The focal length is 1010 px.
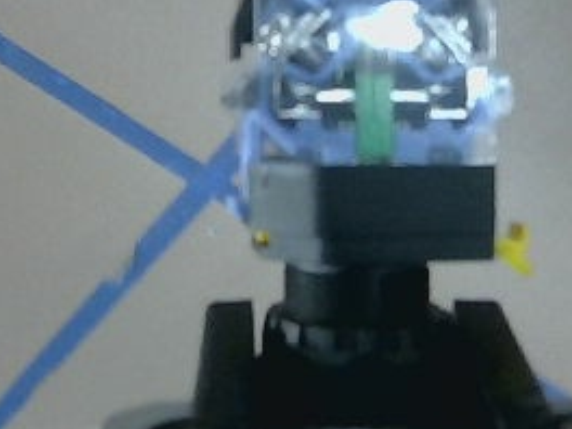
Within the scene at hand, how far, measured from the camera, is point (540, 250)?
1.042 feet

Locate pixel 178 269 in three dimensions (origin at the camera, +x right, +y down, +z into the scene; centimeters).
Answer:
(-3.7, 1.9, 35.0)

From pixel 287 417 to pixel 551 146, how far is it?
0.579 ft

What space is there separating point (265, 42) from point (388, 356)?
4.6 cm

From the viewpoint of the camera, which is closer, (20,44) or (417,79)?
(417,79)

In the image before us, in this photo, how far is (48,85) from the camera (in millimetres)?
309

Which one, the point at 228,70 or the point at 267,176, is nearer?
the point at 267,176

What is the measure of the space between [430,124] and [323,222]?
20 millimetres

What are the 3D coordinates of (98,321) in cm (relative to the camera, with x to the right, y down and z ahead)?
(-6.8, 3.8, 37.4)

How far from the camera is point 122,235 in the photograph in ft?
1.13

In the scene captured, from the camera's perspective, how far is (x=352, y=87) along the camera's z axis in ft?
0.45

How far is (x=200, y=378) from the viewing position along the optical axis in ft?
0.42

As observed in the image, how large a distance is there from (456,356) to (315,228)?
28 mm

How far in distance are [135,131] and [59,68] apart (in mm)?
30

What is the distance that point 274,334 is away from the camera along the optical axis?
148mm

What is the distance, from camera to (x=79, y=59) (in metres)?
0.30

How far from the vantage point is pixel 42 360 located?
1.290ft

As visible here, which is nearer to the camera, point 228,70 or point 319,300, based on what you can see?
point 319,300

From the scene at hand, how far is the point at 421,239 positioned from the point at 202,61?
168mm

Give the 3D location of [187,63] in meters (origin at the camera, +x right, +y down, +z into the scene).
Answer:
(-0.029, -0.044, 0.295)

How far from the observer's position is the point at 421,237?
13.8 cm
